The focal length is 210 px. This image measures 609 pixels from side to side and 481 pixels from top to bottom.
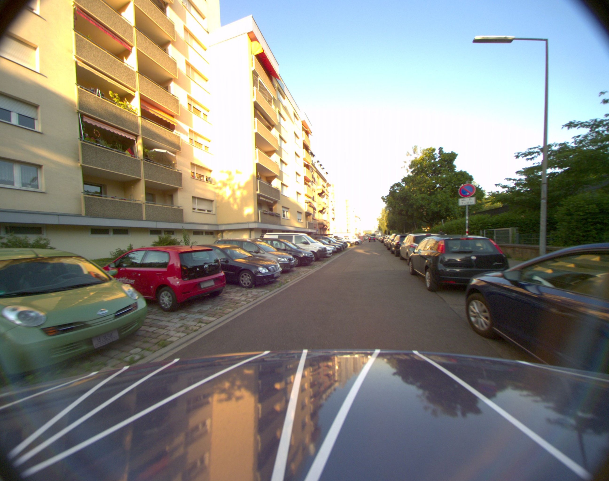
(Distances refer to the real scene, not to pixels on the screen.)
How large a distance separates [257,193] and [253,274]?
13488 mm

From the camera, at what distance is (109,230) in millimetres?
12317

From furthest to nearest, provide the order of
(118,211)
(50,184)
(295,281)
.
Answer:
(118,211) > (50,184) > (295,281)

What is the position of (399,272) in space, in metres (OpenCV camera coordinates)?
(4.04, 1.27, 9.19)

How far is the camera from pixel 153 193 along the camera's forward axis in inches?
630

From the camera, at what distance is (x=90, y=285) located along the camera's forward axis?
380 cm

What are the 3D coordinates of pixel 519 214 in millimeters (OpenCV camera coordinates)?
(15256, -2020, 15262)

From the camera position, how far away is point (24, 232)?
374 inches

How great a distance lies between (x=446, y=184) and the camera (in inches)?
1026

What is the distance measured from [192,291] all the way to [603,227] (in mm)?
12552

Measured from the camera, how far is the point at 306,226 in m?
32.8

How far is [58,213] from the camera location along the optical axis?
33.9 ft

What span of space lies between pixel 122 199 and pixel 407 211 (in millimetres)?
31692

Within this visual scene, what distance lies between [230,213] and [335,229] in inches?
1368

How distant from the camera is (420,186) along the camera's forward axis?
2859cm

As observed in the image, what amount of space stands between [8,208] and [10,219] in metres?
0.87

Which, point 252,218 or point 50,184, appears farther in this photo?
point 252,218

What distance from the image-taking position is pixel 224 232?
65.1ft

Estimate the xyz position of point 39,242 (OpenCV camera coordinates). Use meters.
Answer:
(-12.20, 0.01, 9.81)

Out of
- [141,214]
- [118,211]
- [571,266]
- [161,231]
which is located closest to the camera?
[571,266]

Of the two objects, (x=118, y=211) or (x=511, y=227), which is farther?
(x=511, y=227)

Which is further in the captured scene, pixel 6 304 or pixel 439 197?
pixel 439 197

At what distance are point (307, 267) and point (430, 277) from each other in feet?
25.2
